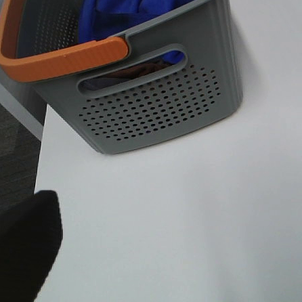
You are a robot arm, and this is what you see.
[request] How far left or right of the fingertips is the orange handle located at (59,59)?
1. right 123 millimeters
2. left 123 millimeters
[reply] 2
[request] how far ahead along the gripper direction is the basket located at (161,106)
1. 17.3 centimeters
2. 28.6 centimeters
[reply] 2
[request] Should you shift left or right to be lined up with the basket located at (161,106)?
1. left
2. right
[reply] 1
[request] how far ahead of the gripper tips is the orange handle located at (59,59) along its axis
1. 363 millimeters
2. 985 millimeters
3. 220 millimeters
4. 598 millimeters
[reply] 3
